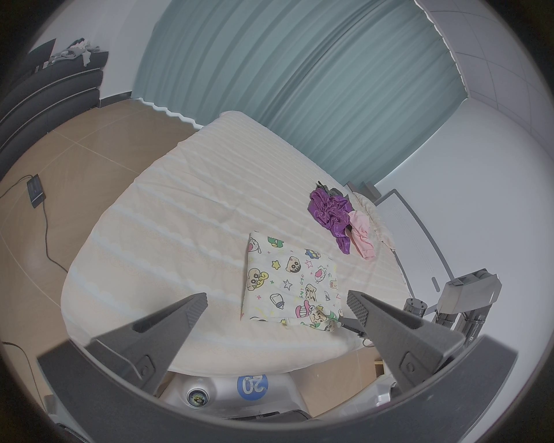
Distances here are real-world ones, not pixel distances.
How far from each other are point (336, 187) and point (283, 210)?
39.34 inches

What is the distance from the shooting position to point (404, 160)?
1.599m

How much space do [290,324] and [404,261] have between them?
1.636 m

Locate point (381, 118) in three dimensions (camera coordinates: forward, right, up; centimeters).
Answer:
(124.1, 118.4, 115.6)

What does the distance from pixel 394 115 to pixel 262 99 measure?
1.481m

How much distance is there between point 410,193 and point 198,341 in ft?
7.304

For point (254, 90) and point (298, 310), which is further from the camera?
point (254, 90)

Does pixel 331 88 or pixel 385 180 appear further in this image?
pixel 385 180

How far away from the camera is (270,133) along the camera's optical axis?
3.680 ft

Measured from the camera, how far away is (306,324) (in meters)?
0.299

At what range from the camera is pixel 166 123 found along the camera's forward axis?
1.098 meters

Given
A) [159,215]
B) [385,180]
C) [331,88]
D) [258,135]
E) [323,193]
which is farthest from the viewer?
[385,180]

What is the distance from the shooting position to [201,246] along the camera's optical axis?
0.922 ft

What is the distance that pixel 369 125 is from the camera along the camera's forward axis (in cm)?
132.6

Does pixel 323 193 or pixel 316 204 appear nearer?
pixel 316 204

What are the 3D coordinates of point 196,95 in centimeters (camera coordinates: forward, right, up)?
(111.2, -80.3, 127.6)

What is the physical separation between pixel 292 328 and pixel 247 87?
68.32 inches

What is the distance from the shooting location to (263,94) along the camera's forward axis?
116.2cm

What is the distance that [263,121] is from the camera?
1.364 meters

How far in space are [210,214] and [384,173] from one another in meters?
2.367

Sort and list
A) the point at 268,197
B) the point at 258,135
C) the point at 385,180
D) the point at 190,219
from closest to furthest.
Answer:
the point at 190,219
the point at 268,197
the point at 258,135
the point at 385,180

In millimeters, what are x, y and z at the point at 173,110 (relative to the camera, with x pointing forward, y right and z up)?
(1188, -1114, 1214)

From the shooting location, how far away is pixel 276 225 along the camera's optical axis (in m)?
0.466
